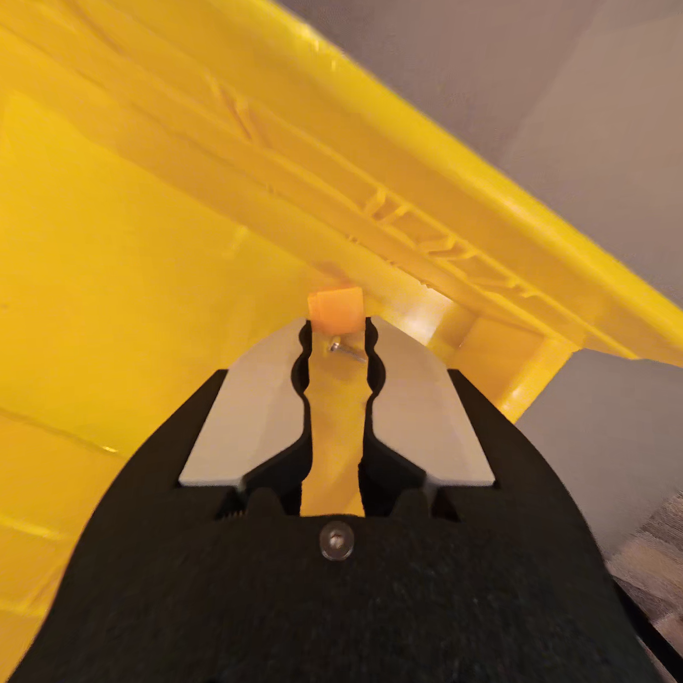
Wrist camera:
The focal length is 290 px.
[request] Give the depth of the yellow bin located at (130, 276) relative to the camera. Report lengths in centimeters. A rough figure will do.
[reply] 15cm.
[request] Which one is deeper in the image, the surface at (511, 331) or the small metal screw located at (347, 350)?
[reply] The small metal screw located at (347, 350).
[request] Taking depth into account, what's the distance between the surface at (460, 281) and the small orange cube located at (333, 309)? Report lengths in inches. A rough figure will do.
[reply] 2in.
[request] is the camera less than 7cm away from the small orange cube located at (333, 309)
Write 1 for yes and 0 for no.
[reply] 0
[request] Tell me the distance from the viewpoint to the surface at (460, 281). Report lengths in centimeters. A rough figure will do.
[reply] 11cm.
